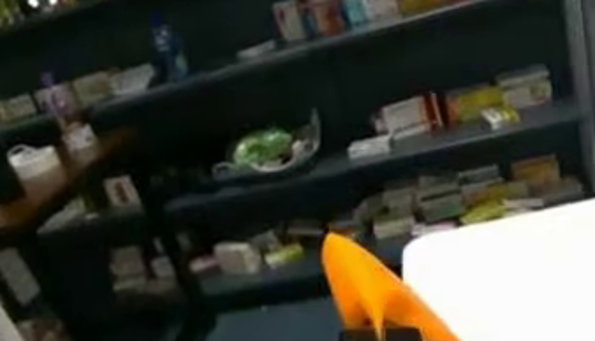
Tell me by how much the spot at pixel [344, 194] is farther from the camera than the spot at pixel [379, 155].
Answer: Roughly 0.31 m farther from the camera.
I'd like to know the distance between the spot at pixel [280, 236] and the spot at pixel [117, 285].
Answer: About 0.73 m, straight-line.
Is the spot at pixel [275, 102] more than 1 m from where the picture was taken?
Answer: yes
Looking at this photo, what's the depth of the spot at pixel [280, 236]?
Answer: Roughly 2.08 m.
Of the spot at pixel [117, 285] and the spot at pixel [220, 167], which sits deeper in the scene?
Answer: It would be the spot at pixel [117, 285].
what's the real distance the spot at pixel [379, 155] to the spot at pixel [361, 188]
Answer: ~0.32 m
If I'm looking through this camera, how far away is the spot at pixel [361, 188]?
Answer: Depth: 2.05 m.
